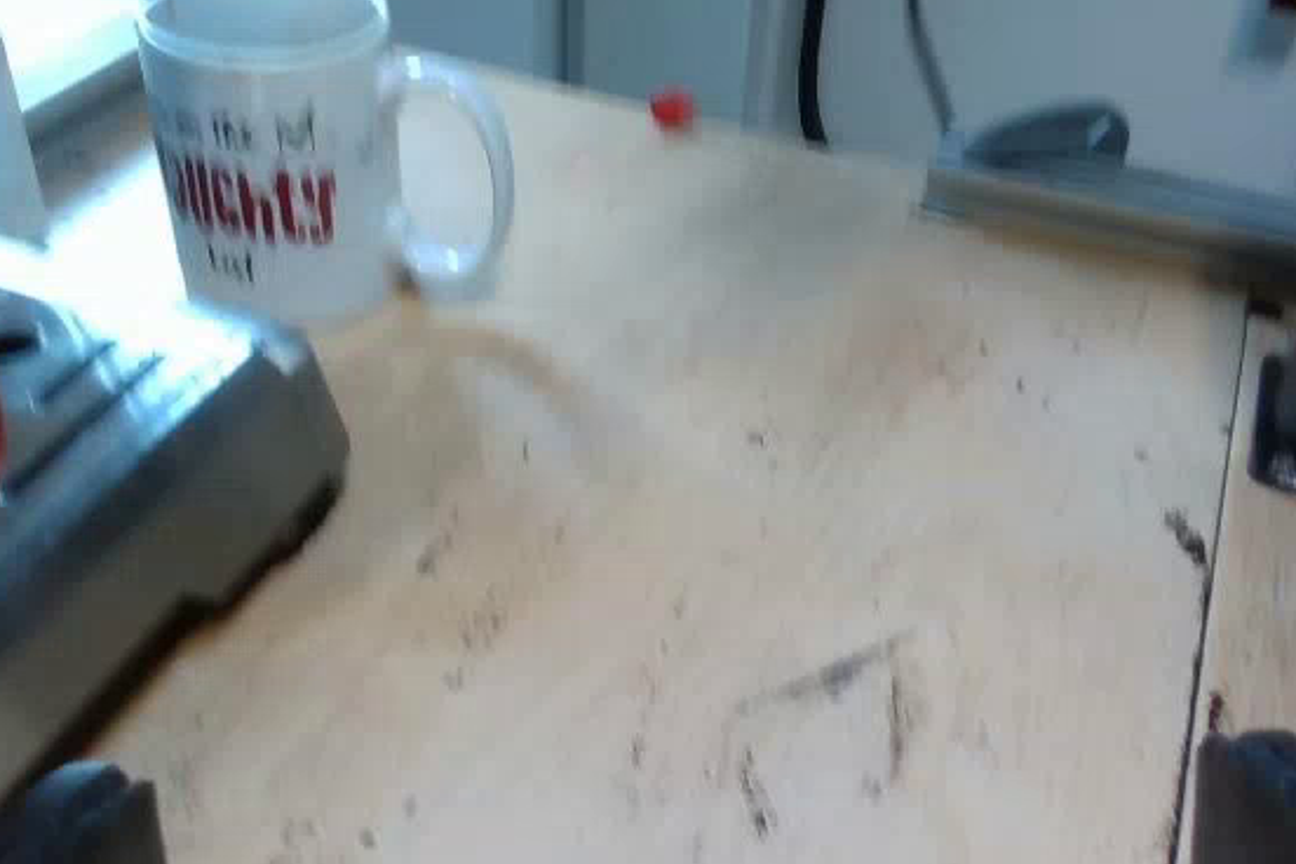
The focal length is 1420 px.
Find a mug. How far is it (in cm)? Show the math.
Pixel: (275, 144)
Opposite edges: (161, 165), (488, 98)
Size in the image = sqrt((488 - 161)^2 + (165 - 98)^2) = 334 px
Physical size: about 10.9 cm
Distance from the camera = focal length * physical size / size in the image = 1420 * 10.9 / 334 = 46.3 cm
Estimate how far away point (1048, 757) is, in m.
0.369
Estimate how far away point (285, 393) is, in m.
0.389
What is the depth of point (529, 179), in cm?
60.0
